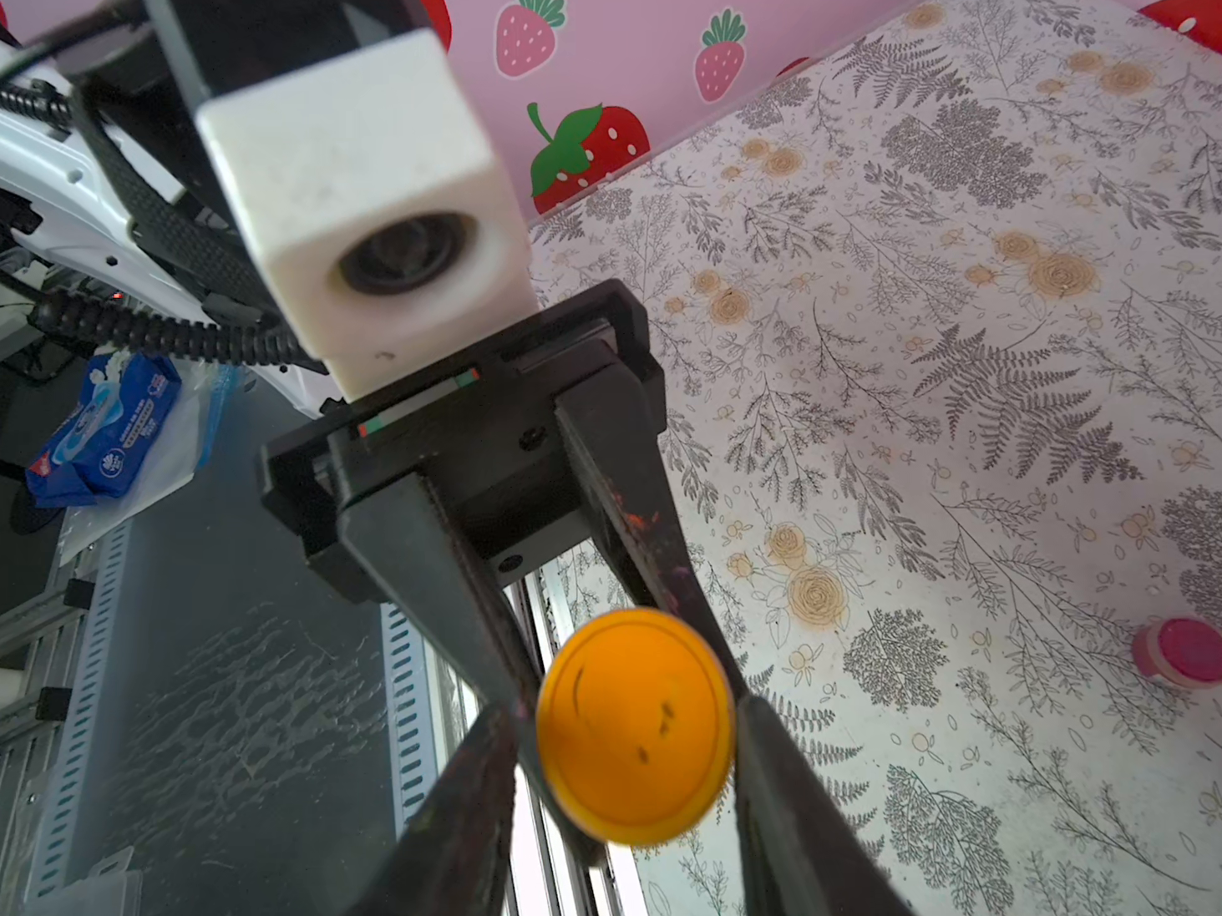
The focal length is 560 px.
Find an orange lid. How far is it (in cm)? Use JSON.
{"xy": [634, 739], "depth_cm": 8.4}
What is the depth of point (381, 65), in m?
0.067
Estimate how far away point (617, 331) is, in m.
0.145
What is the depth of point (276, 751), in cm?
48.2
